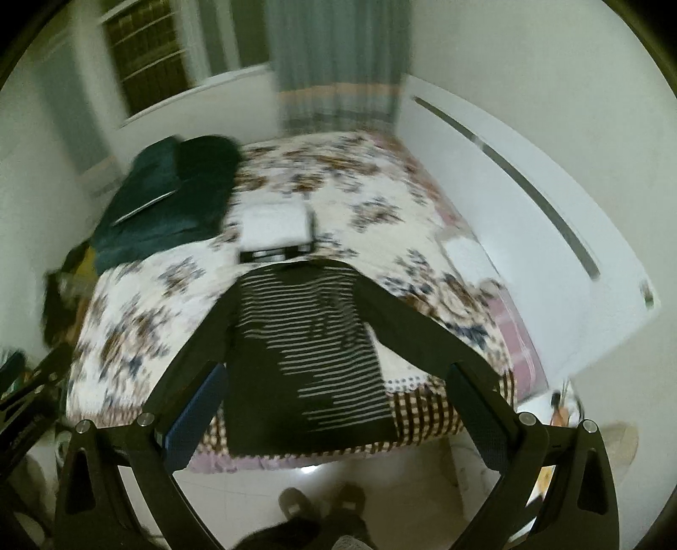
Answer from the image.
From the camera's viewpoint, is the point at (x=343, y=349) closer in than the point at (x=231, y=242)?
Yes.

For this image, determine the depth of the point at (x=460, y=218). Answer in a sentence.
The point at (x=460, y=218) has a depth from the camera of 99.3cm.

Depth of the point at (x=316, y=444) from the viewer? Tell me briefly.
The point at (x=316, y=444) appears at a camera distance of 55.9cm.

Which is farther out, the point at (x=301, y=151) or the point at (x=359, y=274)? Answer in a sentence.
As for the point at (x=301, y=151) and the point at (x=359, y=274), the farther away is the point at (x=301, y=151).

